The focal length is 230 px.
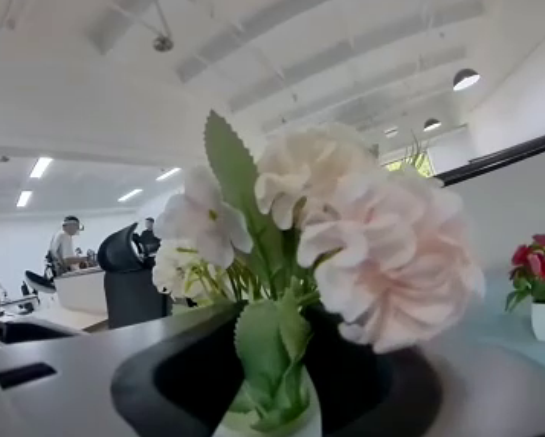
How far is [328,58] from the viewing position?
11.858 feet

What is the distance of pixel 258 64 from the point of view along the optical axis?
11.602ft

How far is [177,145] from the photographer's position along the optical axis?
3366 mm

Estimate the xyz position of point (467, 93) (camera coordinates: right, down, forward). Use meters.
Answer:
(4.823, -2.918, 4.088)

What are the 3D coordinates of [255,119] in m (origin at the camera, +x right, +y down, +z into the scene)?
(-0.423, -2.381, 5.273)

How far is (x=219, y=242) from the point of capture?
109 millimetres

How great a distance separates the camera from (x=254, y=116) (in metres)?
5.107

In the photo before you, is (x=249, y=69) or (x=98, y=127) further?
(x=249, y=69)

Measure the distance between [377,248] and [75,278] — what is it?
74.75 inches

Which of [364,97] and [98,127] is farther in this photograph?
[364,97]

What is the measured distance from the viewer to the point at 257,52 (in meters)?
3.202

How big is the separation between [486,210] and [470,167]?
0.386ft

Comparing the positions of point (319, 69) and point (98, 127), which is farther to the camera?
point (319, 69)

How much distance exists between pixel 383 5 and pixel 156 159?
4249 millimetres

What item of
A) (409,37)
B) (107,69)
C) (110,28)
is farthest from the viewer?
(409,37)

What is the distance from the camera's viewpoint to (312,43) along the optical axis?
10.700 feet

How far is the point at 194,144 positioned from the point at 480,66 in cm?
627.0

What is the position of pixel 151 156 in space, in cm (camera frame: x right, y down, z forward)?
(-168.9, -82.6, 294.6)

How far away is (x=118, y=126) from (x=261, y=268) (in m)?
3.325

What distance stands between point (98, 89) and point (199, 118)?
1834mm

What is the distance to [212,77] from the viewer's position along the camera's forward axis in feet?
11.558

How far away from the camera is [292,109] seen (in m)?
5.145

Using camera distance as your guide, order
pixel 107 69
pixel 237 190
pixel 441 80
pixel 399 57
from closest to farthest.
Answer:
pixel 237 190 < pixel 107 69 < pixel 399 57 < pixel 441 80
